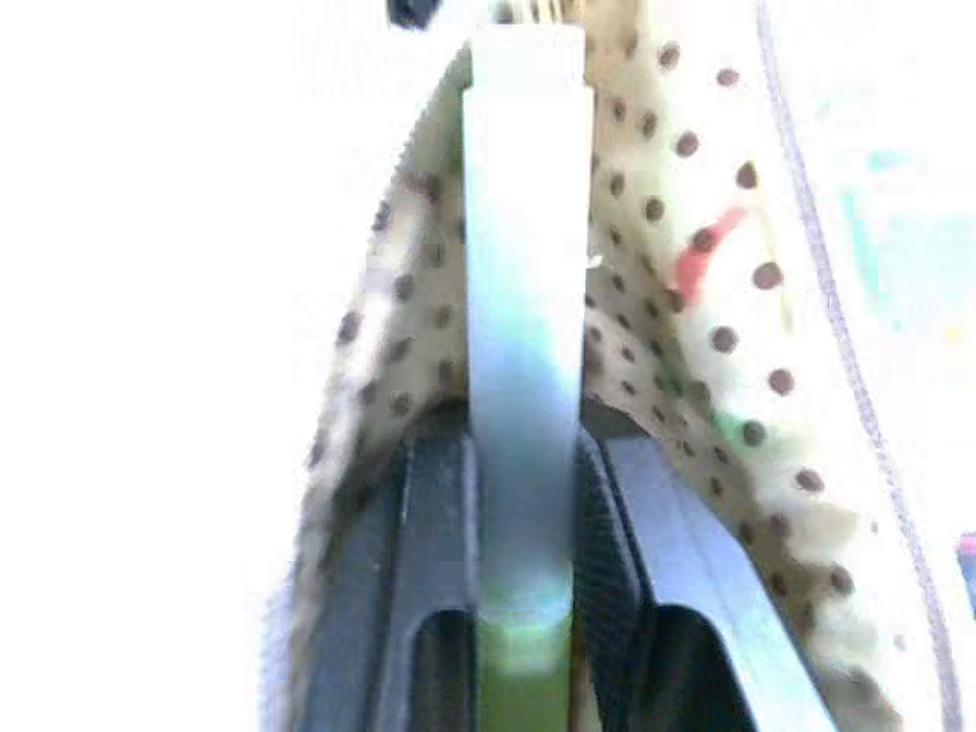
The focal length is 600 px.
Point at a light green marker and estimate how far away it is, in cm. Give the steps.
Position in the image: (525, 305)
Edges: (468, 378), (581, 378)
Size in the image = 581 − 468 = 113 px
Real size ≈ 1.5 cm
Depth = focal length × real size / size in the image = 600 × 1.5 / 113 = 8.0 cm
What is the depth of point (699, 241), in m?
0.078
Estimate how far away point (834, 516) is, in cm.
7.6
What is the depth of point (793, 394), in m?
0.076
